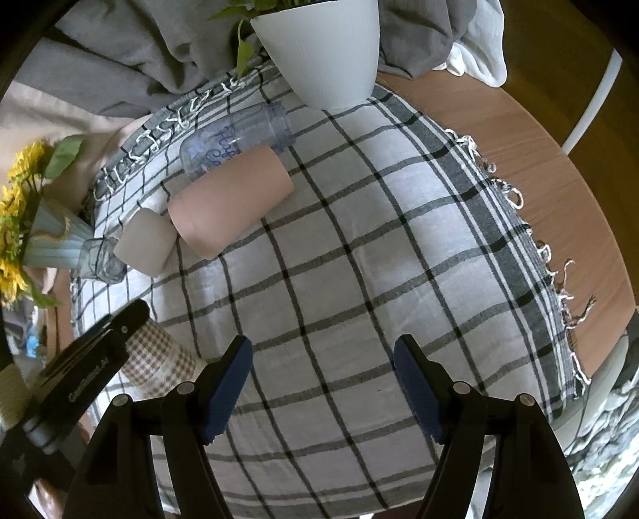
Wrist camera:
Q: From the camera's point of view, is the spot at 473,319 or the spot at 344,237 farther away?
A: the spot at 344,237
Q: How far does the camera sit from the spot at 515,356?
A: 0.155 m
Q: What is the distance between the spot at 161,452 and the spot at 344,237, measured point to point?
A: 0.345 m
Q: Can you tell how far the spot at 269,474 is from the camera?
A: 0.173 m
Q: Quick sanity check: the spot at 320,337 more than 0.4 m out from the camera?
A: no
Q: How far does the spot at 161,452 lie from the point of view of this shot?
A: 0.199 m
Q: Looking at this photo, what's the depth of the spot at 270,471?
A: 0.174 m
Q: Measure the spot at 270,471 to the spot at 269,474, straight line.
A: 0.004 m
